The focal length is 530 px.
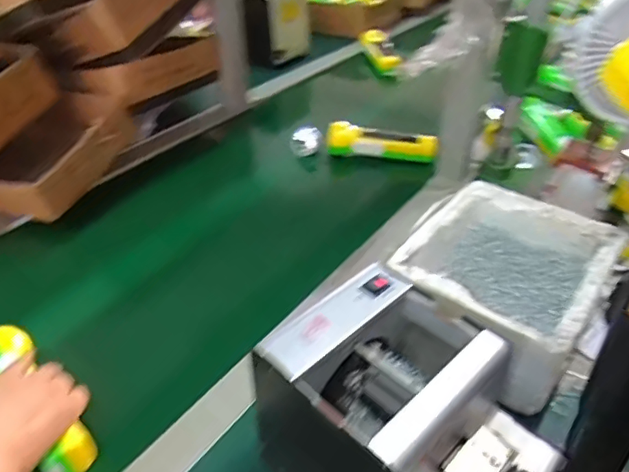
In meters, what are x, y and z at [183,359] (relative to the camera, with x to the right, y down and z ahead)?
(-0.302, 0.285, 1.226)

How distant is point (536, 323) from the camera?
1.744 ft

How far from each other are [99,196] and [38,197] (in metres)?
0.390

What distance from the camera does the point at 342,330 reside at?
1.189ft

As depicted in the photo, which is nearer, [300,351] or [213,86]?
[300,351]

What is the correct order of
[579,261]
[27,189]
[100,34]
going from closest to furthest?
[579,261] → [27,189] → [100,34]

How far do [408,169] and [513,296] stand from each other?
1.163ft

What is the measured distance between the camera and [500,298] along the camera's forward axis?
1.843 ft

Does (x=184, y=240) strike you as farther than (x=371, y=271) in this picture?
Yes

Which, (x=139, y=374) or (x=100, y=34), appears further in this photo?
(x=139, y=374)

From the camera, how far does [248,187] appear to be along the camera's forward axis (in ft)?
3.877

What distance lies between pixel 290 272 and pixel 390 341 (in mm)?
835

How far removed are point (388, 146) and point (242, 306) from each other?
60.5cm

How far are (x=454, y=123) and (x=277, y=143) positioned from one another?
464mm

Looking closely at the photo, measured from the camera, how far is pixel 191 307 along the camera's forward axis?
1.227m

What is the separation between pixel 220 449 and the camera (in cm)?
44.4

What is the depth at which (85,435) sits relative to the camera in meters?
0.434

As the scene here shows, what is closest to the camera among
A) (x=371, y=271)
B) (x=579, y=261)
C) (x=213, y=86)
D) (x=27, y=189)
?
(x=371, y=271)

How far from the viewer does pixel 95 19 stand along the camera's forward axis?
2.344ft

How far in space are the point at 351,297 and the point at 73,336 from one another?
2.863ft

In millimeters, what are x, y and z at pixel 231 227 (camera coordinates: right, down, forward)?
(-187, -20, 1206)

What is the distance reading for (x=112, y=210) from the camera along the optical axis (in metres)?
1.085

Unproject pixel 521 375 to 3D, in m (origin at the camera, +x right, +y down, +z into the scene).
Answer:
(0.175, 0.117, 0.446)
